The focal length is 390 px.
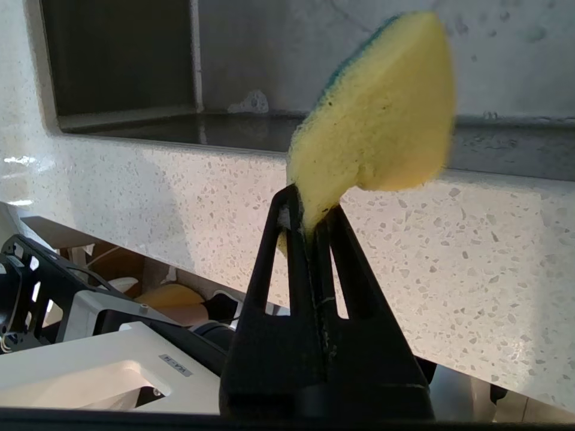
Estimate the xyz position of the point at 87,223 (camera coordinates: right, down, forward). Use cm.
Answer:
(-20.7, 0.8, 38.8)

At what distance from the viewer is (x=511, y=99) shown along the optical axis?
341 millimetres

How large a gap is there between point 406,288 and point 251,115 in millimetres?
353

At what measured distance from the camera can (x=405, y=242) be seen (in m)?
0.204

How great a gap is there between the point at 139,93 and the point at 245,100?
136mm

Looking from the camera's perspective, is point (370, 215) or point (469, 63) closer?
point (370, 215)

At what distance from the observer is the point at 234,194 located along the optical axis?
26.3cm

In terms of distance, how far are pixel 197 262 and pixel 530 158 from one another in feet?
0.760

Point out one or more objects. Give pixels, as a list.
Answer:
- sponge [380, 113]

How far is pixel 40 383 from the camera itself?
0.279 meters

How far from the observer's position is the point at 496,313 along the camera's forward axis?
0.186 meters

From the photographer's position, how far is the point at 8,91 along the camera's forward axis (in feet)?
1.399

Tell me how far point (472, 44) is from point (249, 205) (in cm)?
25.7

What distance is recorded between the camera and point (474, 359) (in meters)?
0.196

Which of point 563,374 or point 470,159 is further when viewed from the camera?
point 470,159

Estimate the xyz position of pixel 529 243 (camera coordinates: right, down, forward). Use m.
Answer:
(0.105, 0.012, 0.172)

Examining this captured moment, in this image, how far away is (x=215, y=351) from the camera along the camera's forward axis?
405mm

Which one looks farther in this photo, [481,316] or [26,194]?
[26,194]
